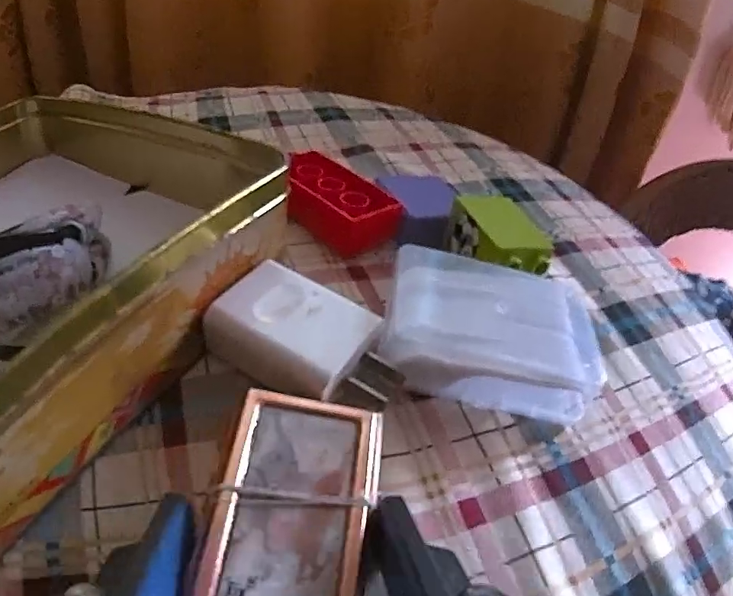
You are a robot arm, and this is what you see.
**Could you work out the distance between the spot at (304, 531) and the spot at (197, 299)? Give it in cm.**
approx. 7.7 cm

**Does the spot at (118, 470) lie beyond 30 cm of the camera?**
no

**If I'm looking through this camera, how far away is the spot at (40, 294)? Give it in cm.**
approx. 12.2 cm

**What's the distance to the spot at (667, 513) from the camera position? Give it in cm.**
approx. 13.1 cm

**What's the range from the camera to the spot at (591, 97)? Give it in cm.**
approx. 44.2 cm

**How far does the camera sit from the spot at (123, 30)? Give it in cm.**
approx. 43.0 cm

